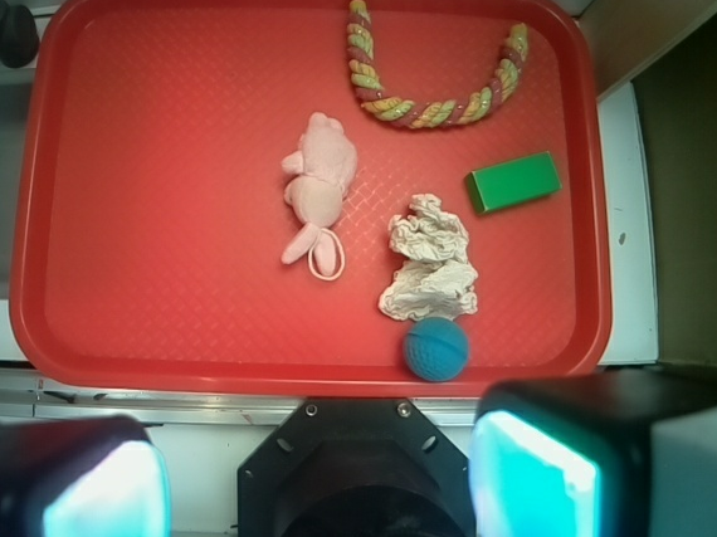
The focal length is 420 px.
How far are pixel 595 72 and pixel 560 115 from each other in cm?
4.7

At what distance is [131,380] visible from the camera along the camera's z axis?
25.1 centimetres

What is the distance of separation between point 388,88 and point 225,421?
263mm

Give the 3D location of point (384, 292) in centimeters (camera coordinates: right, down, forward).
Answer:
(1.7, 1.6, 28.0)

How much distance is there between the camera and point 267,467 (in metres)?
0.250

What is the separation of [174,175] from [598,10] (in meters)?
0.342

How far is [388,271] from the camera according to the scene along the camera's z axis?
11.46 inches

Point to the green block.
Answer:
[512,181]

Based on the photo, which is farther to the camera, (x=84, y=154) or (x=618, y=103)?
(x=618, y=103)

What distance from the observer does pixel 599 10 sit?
312 mm

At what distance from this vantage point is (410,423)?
268 mm

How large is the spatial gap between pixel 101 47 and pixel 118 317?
20.0cm

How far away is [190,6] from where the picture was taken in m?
0.290

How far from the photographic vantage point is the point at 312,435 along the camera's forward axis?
25.8cm

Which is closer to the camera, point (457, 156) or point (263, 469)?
point (263, 469)

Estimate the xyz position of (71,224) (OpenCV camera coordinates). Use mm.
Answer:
(-200, -31, 268)

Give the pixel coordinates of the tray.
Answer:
[166, 156]

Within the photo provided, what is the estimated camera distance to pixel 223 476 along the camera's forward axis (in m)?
0.270
